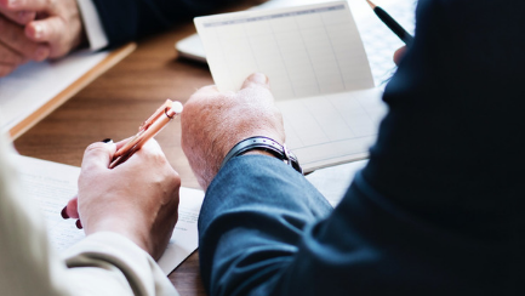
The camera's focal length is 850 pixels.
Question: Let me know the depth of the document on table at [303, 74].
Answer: Depth: 85.7 cm.

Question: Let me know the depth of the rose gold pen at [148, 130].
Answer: Depth: 71.4 cm.

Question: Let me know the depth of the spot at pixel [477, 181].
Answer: Depth: 45.9 cm.

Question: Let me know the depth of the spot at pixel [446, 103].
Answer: Depth: 44.9 cm.

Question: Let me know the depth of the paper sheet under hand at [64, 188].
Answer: Depth: 73.7 cm.

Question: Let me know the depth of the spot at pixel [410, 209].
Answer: Depth: 47.5 cm.

